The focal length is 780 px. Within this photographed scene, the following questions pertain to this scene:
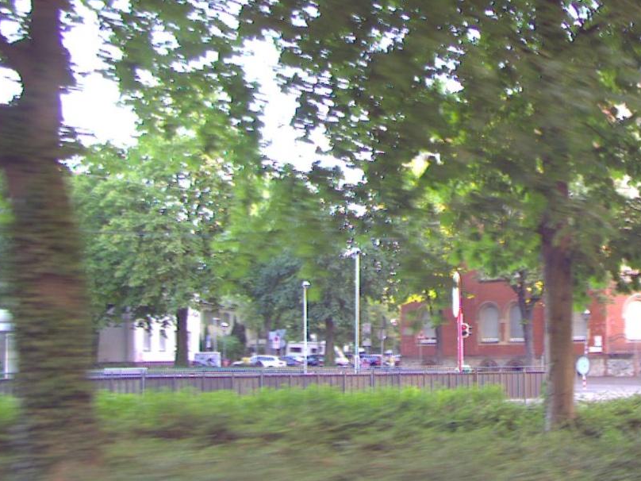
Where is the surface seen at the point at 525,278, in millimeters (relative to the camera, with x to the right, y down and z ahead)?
(11230, 1944, 41850)

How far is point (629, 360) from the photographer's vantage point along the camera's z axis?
42.7m

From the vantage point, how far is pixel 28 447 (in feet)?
19.4

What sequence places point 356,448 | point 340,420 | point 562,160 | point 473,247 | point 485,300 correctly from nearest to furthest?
point 356,448 → point 562,160 → point 340,420 → point 473,247 → point 485,300

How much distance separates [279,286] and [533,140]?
31034 mm

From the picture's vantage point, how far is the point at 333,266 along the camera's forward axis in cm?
4062

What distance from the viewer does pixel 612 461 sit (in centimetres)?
655

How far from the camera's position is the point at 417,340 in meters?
48.1

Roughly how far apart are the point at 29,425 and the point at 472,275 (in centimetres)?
4758

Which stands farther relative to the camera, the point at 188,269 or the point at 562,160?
the point at 188,269

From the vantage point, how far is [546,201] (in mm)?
7864

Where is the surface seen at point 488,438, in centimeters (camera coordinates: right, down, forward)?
(171, 193, 767)

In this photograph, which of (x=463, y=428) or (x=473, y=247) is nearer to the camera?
(x=463, y=428)

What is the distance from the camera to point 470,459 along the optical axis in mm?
6127

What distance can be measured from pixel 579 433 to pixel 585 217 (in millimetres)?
2487

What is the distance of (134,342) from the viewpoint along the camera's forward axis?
59.3 m

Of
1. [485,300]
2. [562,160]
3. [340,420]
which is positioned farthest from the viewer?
[485,300]

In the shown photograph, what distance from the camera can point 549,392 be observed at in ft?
30.8

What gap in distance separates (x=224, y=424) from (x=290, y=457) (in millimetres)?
1233

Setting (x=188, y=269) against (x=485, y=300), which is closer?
(x=188, y=269)

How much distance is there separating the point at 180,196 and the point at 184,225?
2142mm

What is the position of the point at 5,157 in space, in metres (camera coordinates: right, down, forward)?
(-2.27, -0.56, 6.06)

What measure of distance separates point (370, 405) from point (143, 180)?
31.3 m
